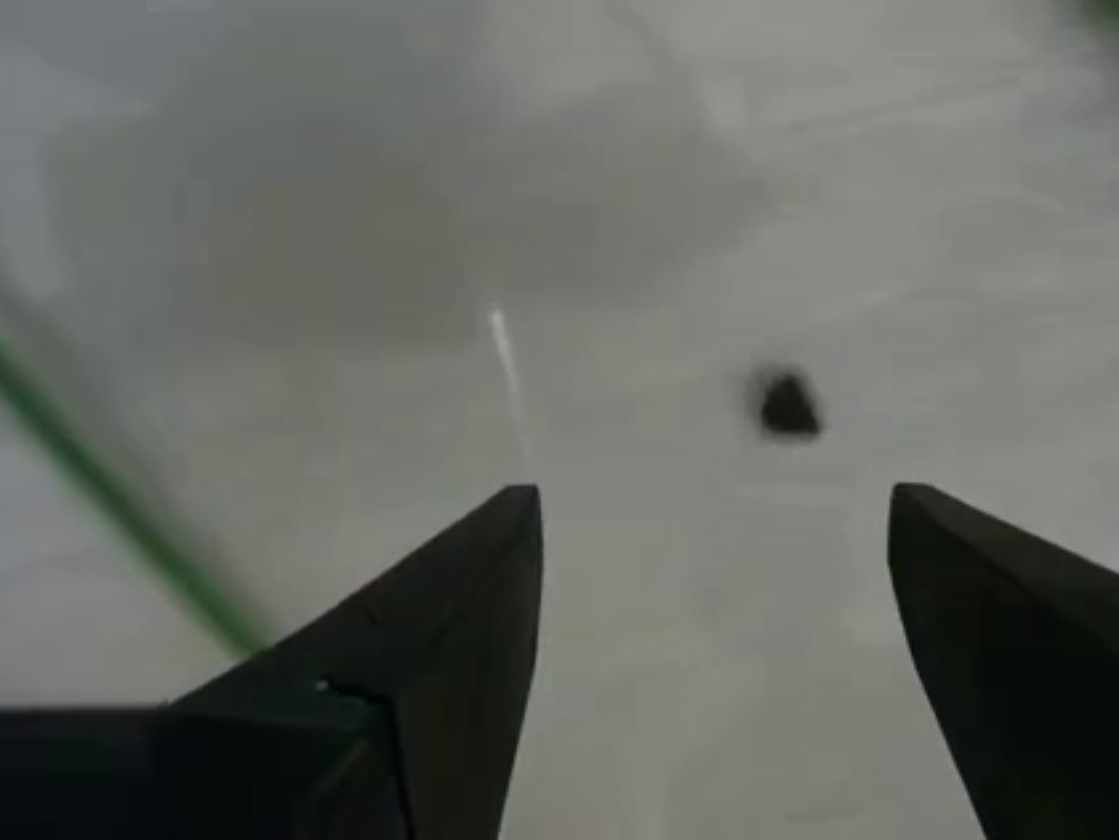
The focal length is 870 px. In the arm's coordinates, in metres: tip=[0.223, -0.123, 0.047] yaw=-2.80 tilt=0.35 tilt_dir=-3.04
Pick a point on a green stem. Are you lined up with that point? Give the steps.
Green stem: pixel (219, 614)
Going straight down, the gripper lands at: (608, 369)
Gap right in the image ≈ -0.070 m
Gap up in the image ≈ -0.037 m
Image right, in the arm's axes = (cos(yaw), sin(yaw)) = (cos(-2.80), sin(-2.80)) = (-0.942, -0.335)
Image up, in the arm's axes = (-sin(yaw), cos(yaw)) = (0.335, -0.942)
Move = gap right × image right + gap up × image up = -0.070 × (-0.942, -0.335) + (-0.037) × (0.335, -0.942) = (0.054, 0.058) m
Goal = tip + move = (0.223, -0.123) + (0.054, 0.058) = (0.277, -0.065) m
Length of the move = √(0.054² + 0.058²) = 0.079 m
Lined up (within 0.02 m)? 0.079 ≥ 0.02, so no
